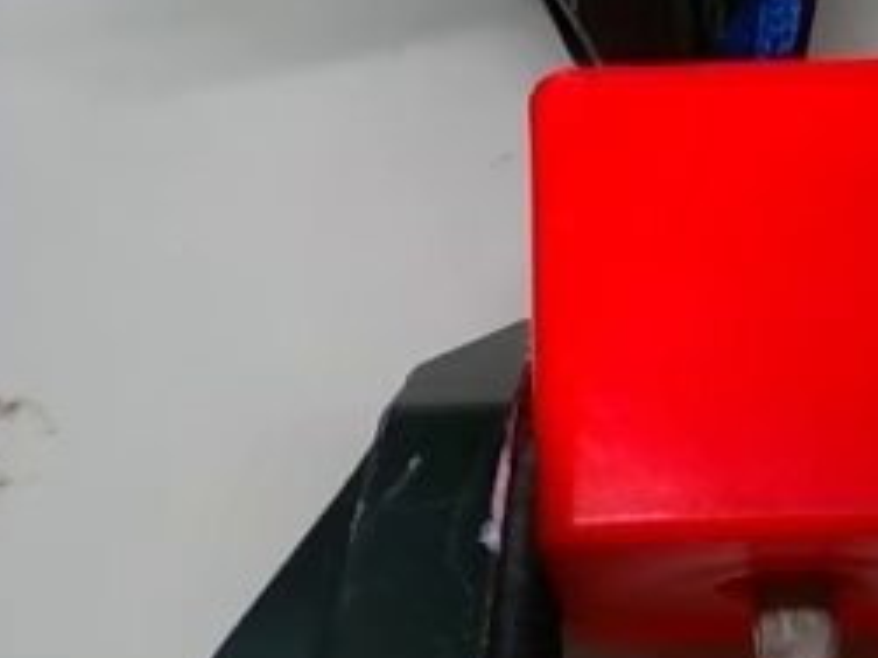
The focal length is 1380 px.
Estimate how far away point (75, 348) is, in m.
0.11
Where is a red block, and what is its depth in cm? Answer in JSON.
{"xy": [792, 316], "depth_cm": 7.7}
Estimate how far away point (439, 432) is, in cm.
7.8
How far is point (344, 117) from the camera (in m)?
0.12
